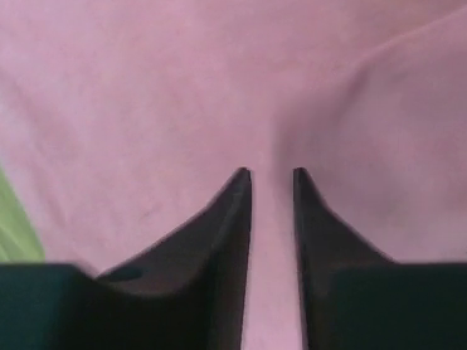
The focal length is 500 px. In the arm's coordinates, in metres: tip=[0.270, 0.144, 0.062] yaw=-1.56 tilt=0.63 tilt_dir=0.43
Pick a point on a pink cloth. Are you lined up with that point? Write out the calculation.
Pink cloth: at (159, 0)
Going straight down, the gripper lands at: (309, 130)
Error right in the picture ≈ -0.060 m
Error up in the picture ≈ 0.049 m
Picture right, in the arm's axes = (cos(yaw), sin(yaw)) = (cos(-1.56), sin(-1.56)) = (0.011, -1.000)
Picture up, in the arm's axes = (-sin(yaw), cos(yaw)) = (1.000, 0.011)
Move = error right * picture right + error up * picture up = -0.060 * (0.011, -1.000) + 0.049 * (1.000, 0.011) = (0.048, 0.061) m
Target = tip + move = (0.270, 0.144) + (0.048, 0.061) = (0.318, 0.205) m
Length of the move = sqrt(0.048^2 + 0.061^2) = 0.078 m
Lined up (within 0.02 m)? 0.078 >= 0.02, so no
